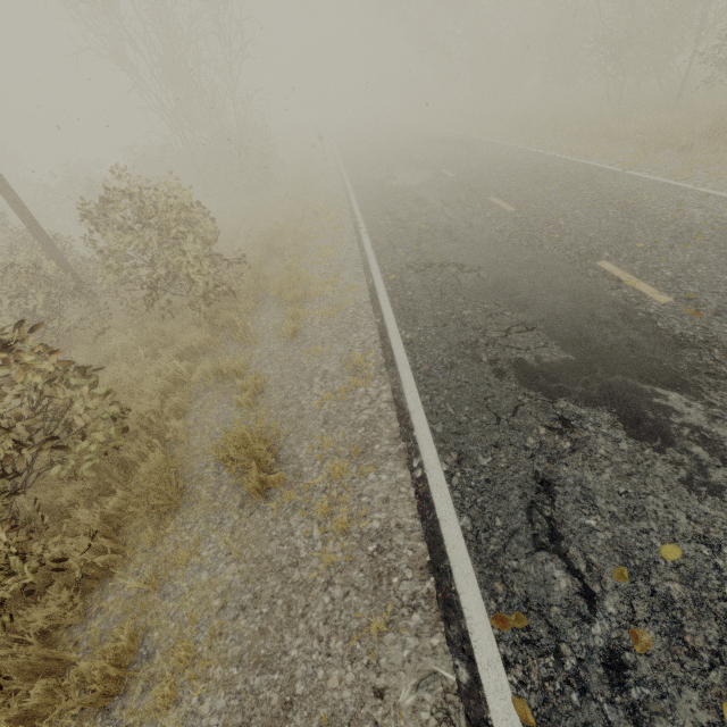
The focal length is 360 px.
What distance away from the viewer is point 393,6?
97.5 feet

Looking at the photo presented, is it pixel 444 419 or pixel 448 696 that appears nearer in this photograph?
pixel 448 696

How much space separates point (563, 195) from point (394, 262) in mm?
4747

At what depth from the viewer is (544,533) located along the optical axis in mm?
3002

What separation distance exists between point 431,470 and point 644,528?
5.80 feet

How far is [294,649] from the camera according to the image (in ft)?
9.55

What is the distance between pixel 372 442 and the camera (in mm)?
4406

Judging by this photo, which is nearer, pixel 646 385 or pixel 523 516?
pixel 523 516

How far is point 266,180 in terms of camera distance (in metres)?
18.9

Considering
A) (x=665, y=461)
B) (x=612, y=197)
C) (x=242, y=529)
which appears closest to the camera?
(x=665, y=461)

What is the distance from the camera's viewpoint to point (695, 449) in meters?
3.22

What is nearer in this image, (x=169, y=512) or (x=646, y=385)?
(x=646, y=385)

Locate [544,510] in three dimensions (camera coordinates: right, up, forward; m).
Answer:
(1.57, -1.27, 3.14)

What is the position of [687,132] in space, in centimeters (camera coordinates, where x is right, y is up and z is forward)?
(1081, 771, 1212)

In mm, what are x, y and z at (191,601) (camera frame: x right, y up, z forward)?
(-1602, -2216, 3385)

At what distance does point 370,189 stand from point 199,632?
14710 mm

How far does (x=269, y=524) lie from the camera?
3848 mm

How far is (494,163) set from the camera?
13305 mm

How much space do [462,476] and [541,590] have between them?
1115 mm

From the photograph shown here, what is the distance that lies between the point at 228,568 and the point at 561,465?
336cm

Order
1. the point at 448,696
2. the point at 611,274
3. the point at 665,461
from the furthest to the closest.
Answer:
the point at 611,274, the point at 665,461, the point at 448,696
